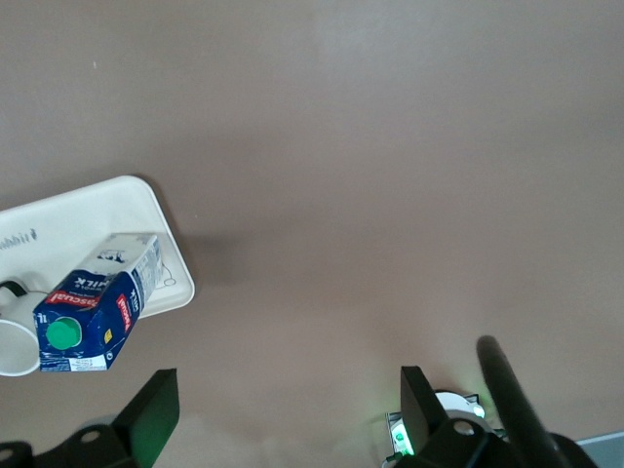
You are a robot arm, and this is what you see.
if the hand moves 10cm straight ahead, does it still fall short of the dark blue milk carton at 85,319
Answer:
Yes.
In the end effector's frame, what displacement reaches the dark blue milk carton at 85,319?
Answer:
It's 22.3cm left, 5.2cm down and 21.9cm forward.
